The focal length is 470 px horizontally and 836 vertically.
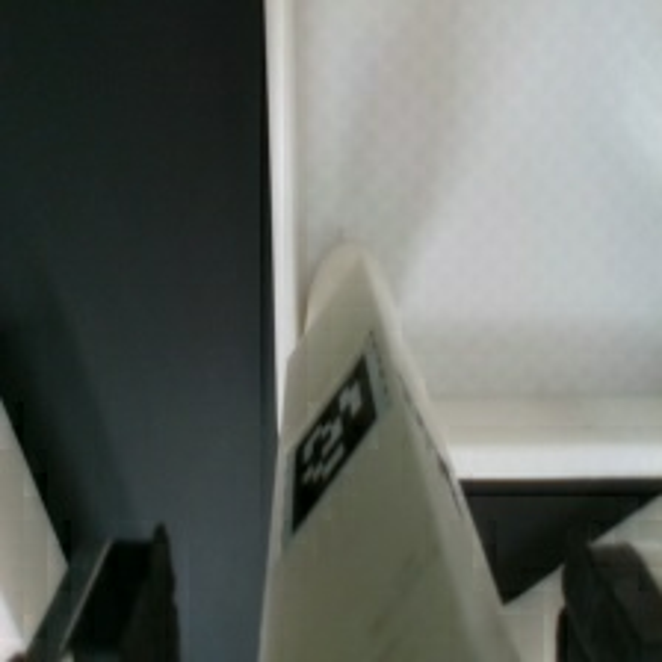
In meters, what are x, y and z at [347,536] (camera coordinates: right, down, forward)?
(0.002, 0.019, 0.073)

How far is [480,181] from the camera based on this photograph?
0.564 feet

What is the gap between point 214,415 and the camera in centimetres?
18.7

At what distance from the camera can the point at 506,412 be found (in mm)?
180

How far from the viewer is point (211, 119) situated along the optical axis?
0.17 m

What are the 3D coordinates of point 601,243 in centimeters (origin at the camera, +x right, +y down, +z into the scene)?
(10.0, -1.7, 17.6)

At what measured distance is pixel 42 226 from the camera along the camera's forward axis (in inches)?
6.85

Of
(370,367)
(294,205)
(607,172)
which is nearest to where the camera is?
(370,367)

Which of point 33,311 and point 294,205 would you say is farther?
point 33,311

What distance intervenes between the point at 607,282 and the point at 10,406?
234mm

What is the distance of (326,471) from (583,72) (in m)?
0.14

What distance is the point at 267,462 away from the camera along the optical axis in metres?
0.19

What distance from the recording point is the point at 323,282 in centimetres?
16.9

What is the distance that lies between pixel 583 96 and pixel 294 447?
130mm

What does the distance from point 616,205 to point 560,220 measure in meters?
0.02

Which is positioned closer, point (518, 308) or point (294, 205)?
point (294, 205)

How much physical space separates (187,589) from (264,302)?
0.262 ft

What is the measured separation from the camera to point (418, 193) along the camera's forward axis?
17.2 centimetres

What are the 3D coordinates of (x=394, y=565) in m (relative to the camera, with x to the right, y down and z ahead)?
(0.008, 0.018, 0.061)

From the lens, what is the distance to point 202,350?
0.599 ft

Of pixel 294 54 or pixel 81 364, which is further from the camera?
pixel 81 364

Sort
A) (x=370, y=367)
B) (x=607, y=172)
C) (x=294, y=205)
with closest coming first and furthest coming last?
(x=370, y=367)
(x=294, y=205)
(x=607, y=172)
